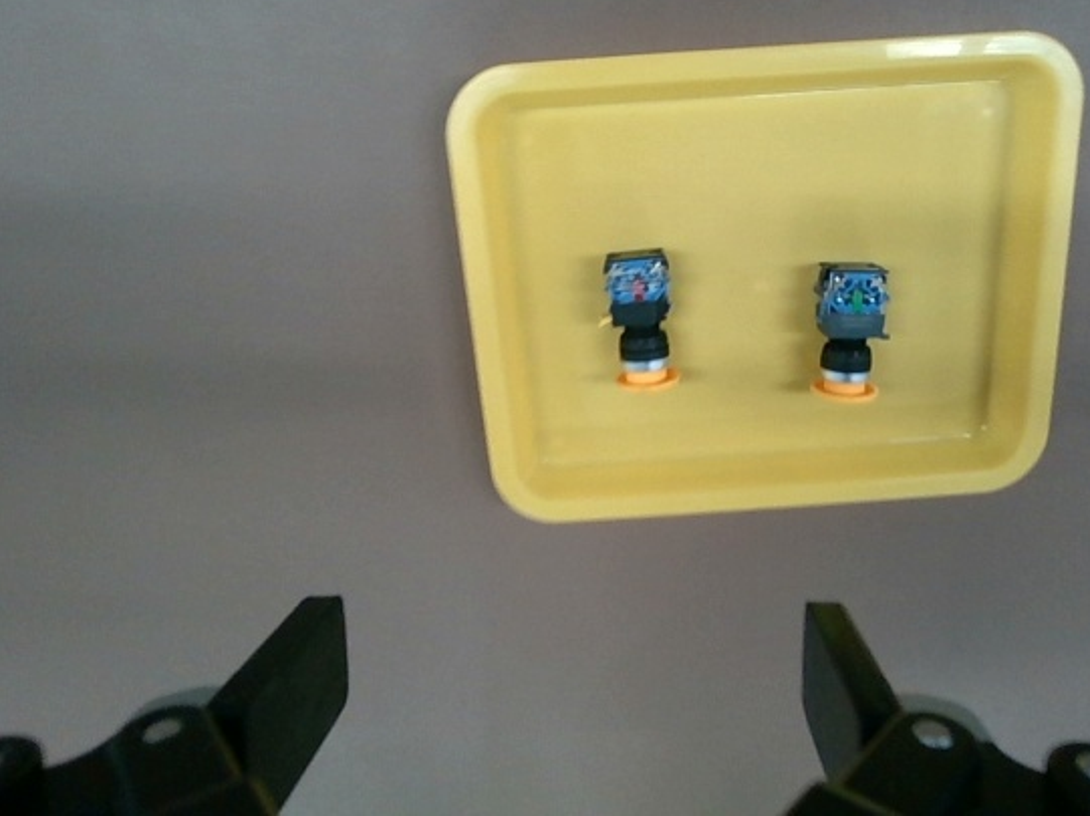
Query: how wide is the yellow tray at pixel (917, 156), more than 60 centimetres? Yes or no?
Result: No.
